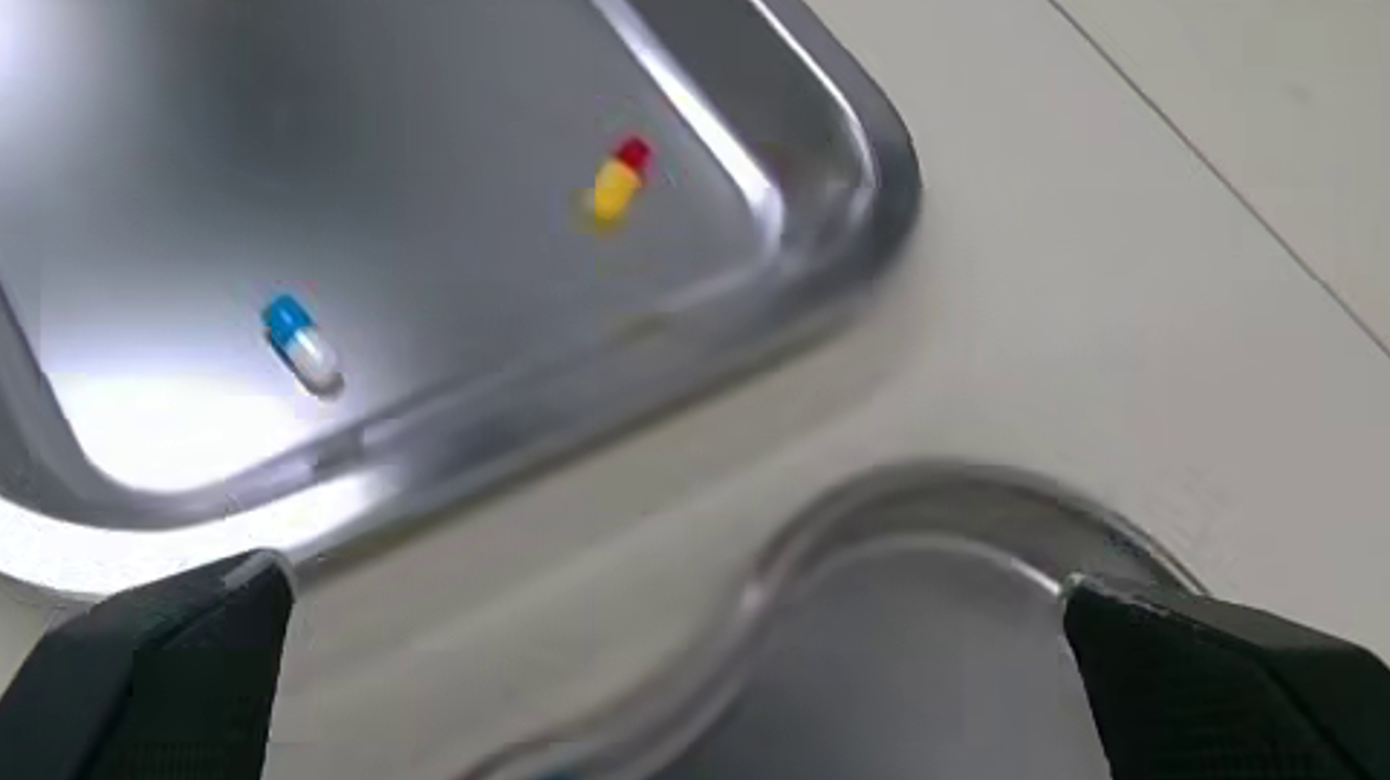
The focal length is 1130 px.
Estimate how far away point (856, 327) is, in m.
0.247
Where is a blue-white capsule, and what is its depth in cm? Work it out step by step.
Pixel: (290, 325)
Endpoints: (273, 304), (334, 391)
Size in pixels = √((334 - 273)² + (391 - 304)²) = 106 px
True size ≈ 2.1 cm
Distance from the camera = focal length · true size / size in pixels = 1130 · 2.1 / 106 = 22.4 cm
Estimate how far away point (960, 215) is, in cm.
26.7
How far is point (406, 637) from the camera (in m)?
0.198
